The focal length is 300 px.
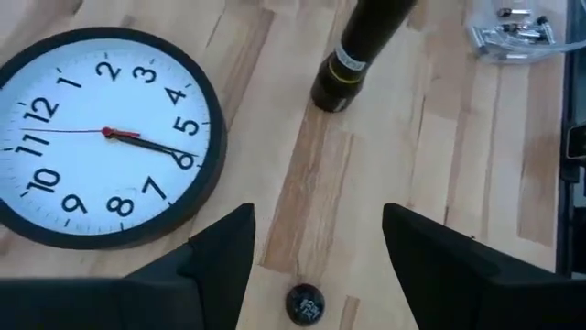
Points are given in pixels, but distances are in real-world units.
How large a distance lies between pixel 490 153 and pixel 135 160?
1.337 feet

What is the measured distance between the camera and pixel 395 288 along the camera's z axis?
1.022 ft

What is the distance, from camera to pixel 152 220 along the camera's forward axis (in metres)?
0.246

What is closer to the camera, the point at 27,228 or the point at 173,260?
the point at 173,260

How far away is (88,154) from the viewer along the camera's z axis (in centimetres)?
26.7

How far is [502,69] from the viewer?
40.7cm

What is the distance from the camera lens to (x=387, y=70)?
0.373 m

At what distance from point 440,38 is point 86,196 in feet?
1.491

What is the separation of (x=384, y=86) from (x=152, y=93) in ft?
0.865

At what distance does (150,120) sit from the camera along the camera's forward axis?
0.935ft

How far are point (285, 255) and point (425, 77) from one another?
0.284 meters

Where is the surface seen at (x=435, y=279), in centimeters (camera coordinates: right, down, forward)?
(3.6, 2.8, 7.5)

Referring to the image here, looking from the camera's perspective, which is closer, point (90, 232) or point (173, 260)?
point (173, 260)

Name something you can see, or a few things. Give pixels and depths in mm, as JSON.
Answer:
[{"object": "clock", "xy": [97, 133], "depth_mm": 273}]

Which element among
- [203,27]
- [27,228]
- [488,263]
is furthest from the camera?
[203,27]

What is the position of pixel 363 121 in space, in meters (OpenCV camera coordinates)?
(0.080, -0.055, 0.350)

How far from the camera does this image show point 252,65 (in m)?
0.340

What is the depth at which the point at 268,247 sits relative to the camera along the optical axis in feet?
0.978
